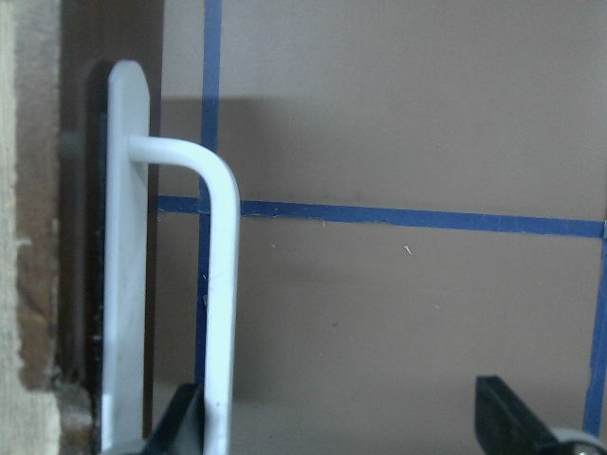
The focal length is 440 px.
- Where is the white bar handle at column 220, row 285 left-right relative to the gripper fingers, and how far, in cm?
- 3.7 cm to the left
